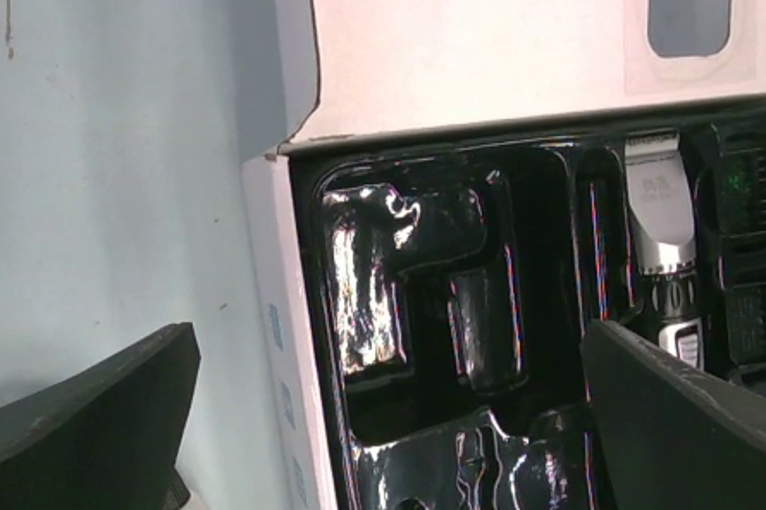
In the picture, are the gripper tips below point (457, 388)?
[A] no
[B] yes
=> A
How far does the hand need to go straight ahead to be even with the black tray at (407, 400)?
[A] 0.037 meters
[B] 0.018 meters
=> A
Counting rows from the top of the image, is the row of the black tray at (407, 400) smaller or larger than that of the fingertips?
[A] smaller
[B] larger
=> B
